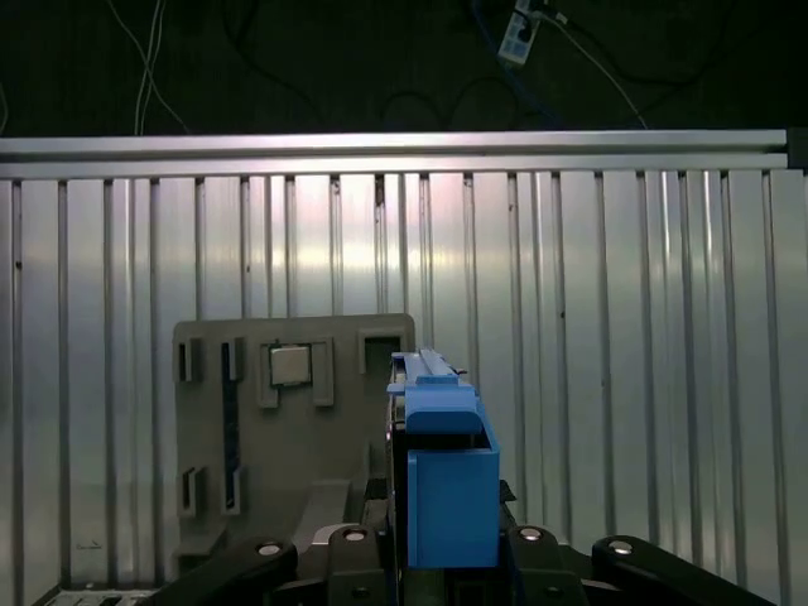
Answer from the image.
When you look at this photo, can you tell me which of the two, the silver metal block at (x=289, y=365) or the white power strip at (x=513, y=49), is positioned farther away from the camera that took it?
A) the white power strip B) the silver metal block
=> A)
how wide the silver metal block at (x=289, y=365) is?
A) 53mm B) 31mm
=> B)
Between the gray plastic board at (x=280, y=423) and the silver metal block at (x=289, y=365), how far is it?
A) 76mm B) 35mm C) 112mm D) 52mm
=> D)
